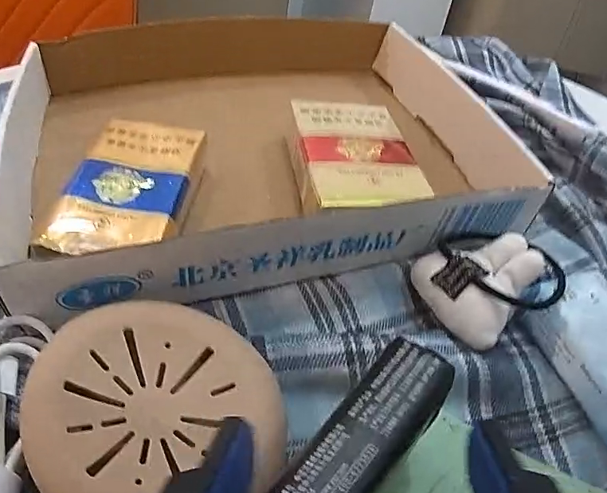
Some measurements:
Prompt: Find the real distance, not the image one, between the point at column 483, row 246 and the point at column 108, row 350. Answer in a sentence.
Response: The point at column 483, row 246 and the point at column 108, row 350 sit about 6.1 inches from each other.

Prompt: Compute the depth of the point at column 250, row 42 in camera coordinates. Answer in a sentence.
Response: The point at column 250, row 42 is at a depth of 11.7 inches.

Prompt: The point at column 266, row 145 from the point at column 397, row 161, distance? Answer in a sentence.
Response: The straight-line distance between the point at column 266, row 145 and the point at column 397, row 161 is 2.9 inches.

Prompt: Along the viewing direction, how far away is the point at column 117, row 236? Answer in a sentence.
Response: The camera sees the point at column 117, row 236 at a depth of 6.9 inches.

Prompt: The point at column 397, row 161 — depth? Answer in a sentence.
Response: Measured from the camera, the point at column 397, row 161 is 8.9 inches away.

Prompt: Estimate the distance that separates the point at column 250, row 42 and the point at column 478, row 202. Answer in a sentence.
Response: Measured in 3D, the distance from the point at column 250, row 42 to the point at column 478, row 202 is 7.4 inches.

Prompt: How far is the point at column 108, row 350 from where the picture was taken? Answer in a sentence.
Response: By my estimate, the point at column 108, row 350 is 5.4 inches from the camera.

